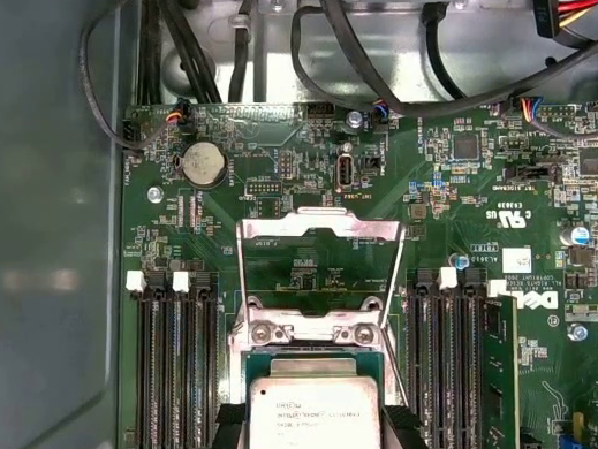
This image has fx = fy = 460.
(1) The spot at (279, 187) or the cpu cover located at (320, 223): which one is nearer the camera?
(A) the spot at (279, 187) (B) the cpu cover located at (320, 223)
Solution: B
(2) Tell me the distance from the camera to the spot at (77, 380).
(A) 17.5 cm (B) 8.0 cm
Solution: A
(3) Verify: the spot at (234, 39) has smaller depth from the camera than the spot at (383, 426).
(A) Yes (B) No
Solution: B
(4) Distance from camera to the spot at (559, 389): does it exceed 50 cm?
(A) Yes (B) No
Solution: B
(5) What's the depth to the spot at (338, 193)?
(A) 21.6 cm (B) 9.9 cm
Solution: A
(6) I'd like the distance from the camera to the spot at (597, 436).
(A) 18.8 cm (B) 39.1 cm
Solution: A
(7) Measure the straight-line distance from the spot at (559, 389) to the cpu cover located at (320, 223).
(A) 4.2 cm (B) 9.4 cm (C) 6.3 cm (D) 14.1 cm
Solution: D
